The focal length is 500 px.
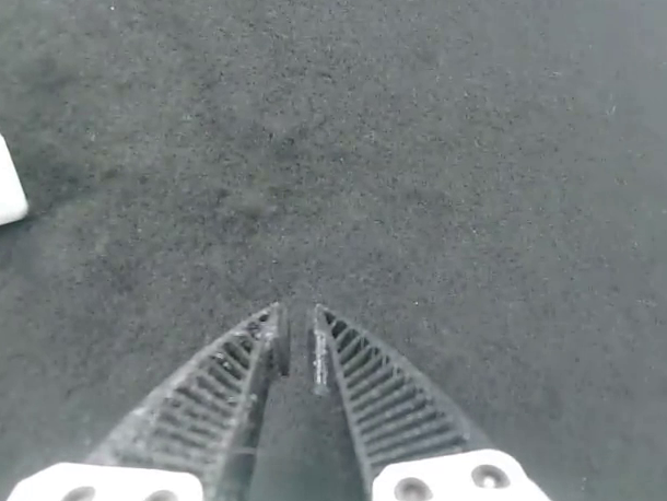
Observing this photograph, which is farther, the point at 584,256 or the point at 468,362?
the point at 584,256

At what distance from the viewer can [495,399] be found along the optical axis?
17.7 centimetres

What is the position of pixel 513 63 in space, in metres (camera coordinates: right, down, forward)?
(0.087, -0.090, 0.241)

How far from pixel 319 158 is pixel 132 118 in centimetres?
7.0

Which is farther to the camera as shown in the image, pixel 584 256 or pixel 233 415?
pixel 584 256

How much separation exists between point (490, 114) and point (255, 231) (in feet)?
0.41

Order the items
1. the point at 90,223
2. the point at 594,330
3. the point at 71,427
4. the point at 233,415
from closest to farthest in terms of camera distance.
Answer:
the point at 233,415 < the point at 71,427 < the point at 90,223 < the point at 594,330

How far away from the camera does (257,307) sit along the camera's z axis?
6.57 inches

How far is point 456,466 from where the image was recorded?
81 millimetres

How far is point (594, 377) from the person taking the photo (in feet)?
0.62

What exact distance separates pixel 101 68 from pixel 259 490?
157 millimetres

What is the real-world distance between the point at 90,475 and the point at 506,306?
155 mm

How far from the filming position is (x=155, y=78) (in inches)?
7.44

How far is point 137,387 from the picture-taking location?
0.15 m

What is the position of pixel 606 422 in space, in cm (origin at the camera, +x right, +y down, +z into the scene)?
(10.1, 6.3, 18.4)

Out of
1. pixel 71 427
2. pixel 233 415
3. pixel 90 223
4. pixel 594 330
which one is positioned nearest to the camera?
pixel 233 415

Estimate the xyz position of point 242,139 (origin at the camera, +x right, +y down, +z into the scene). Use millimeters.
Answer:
(-35, -42, 189)

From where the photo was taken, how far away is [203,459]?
0.09m

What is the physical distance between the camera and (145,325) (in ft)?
0.51

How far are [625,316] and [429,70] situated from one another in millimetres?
135

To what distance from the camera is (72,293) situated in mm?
154

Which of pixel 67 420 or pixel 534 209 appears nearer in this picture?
pixel 67 420

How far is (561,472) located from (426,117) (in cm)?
14.6
